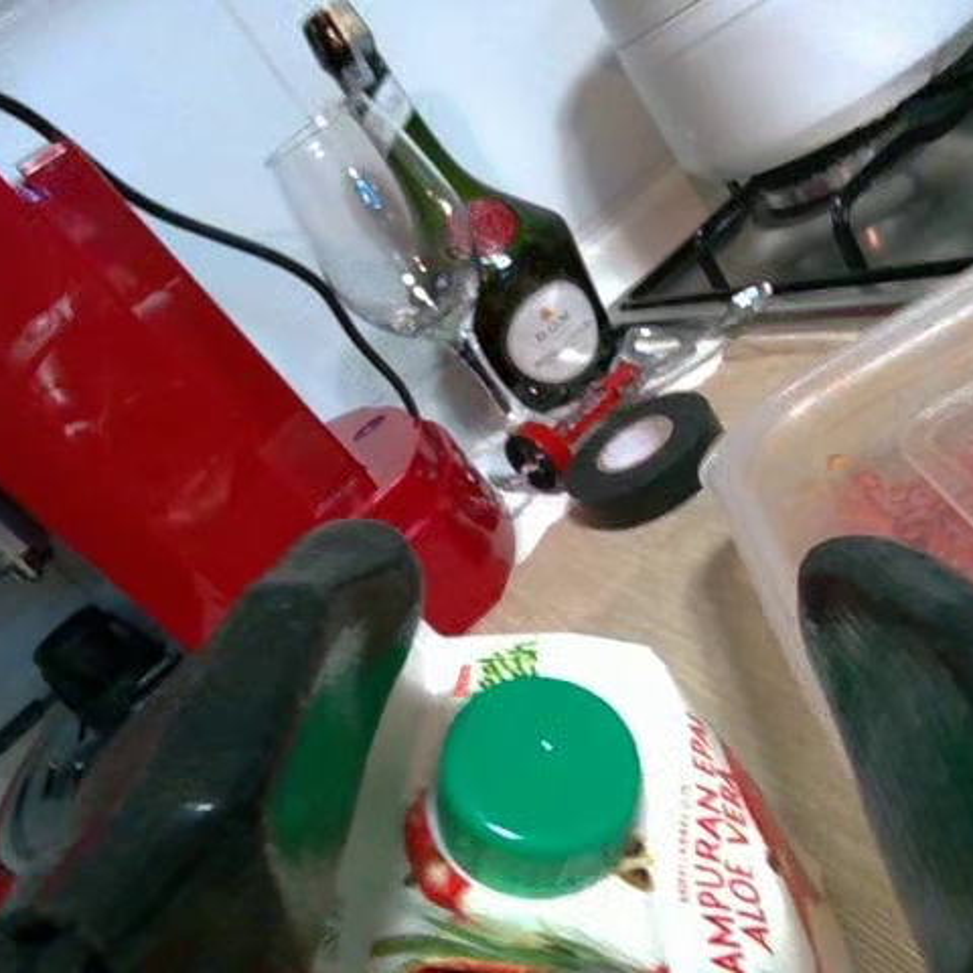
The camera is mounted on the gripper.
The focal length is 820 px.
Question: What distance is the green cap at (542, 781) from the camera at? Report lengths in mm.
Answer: 100 mm

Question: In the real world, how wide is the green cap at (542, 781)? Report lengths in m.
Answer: 0.025 m

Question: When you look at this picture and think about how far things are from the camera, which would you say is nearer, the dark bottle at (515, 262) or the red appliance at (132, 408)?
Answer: the red appliance

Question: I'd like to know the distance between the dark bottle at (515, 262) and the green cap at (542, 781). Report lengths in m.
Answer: 0.383 m

